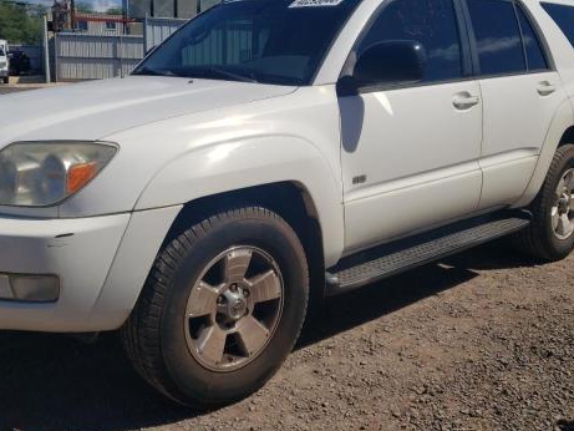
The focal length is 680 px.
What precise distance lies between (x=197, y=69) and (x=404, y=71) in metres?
1.20

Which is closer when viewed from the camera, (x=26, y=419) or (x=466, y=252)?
(x=26, y=419)

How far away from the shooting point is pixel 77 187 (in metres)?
2.41

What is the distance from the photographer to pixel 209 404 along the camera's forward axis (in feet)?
9.38

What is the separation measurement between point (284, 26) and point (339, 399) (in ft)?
6.35

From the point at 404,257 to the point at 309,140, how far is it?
970 mm

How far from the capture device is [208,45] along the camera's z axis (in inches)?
154

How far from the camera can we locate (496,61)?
13.8ft

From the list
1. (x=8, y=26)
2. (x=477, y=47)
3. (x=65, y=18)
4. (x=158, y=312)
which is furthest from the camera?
(x=8, y=26)

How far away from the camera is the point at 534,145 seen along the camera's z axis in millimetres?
4467

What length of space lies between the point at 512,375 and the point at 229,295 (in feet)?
4.77

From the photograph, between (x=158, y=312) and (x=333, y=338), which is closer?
(x=158, y=312)

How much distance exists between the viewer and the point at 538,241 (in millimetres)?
4866

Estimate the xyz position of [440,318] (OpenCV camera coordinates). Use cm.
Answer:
(88, 59, 400)

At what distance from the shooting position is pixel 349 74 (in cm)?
329

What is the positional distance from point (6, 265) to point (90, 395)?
888mm

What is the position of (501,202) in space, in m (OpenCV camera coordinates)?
(1.35, -0.08, 4.37)

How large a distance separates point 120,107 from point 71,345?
1337 millimetres

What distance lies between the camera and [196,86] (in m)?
3.28

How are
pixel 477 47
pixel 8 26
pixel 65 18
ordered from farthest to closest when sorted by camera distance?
1. pixel 8 26
2. pixel 65 18
3. pixel 477 47

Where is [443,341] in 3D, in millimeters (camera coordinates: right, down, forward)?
(829, 670, 3676)

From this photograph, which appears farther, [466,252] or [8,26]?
[8,26]

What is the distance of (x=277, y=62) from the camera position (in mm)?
3415
